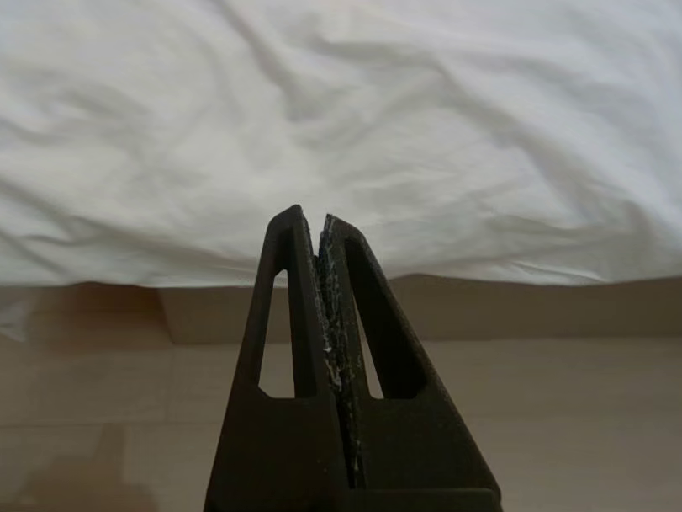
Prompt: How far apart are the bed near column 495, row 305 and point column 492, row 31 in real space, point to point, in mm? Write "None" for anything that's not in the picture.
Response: 499 millimeters

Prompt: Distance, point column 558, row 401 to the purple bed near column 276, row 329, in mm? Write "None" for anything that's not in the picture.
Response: None

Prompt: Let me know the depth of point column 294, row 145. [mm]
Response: 427 millimeters

